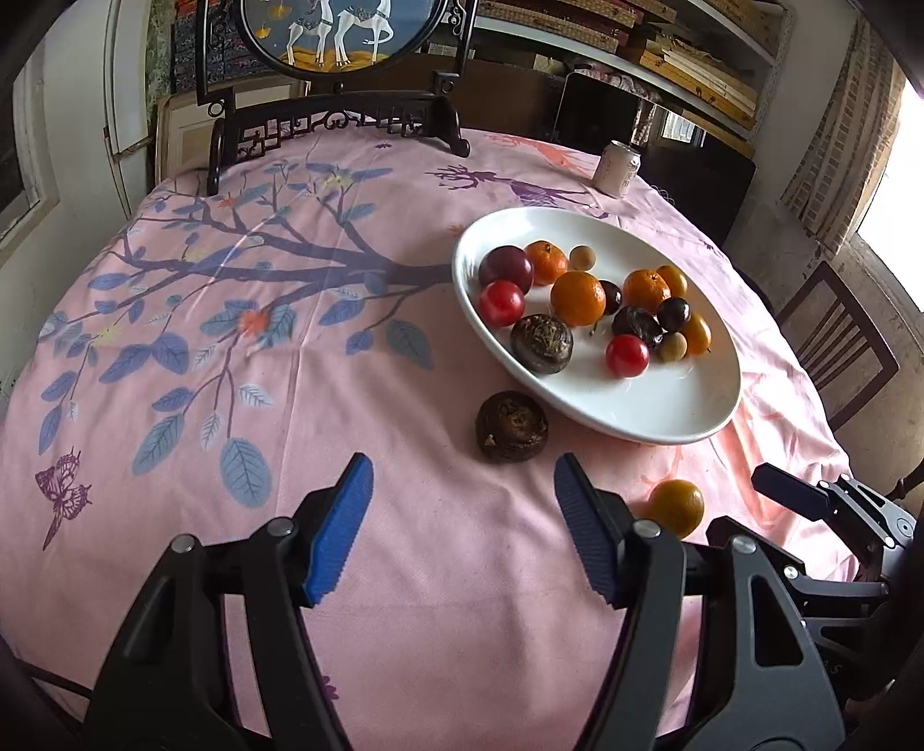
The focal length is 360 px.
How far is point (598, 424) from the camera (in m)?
0.172
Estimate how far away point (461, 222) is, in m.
0.324
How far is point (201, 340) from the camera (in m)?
0.196
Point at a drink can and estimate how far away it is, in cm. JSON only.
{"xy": [621, 163], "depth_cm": 45.5}
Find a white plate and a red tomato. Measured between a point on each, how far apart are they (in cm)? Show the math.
White plate: at (678, 402), depth: about 23.0 cm
Red tomato: at (502, 303), depth: about 21.9 cm
Difference across the image: about 15.3 cm
Depth difference = 23.0 - 21.9 = 1.1 cm
Total distance = sqrt(difference across the image^2 + depth difference^2) = sqrt(15.3^2 + 1.1^2) = 15.3 cm
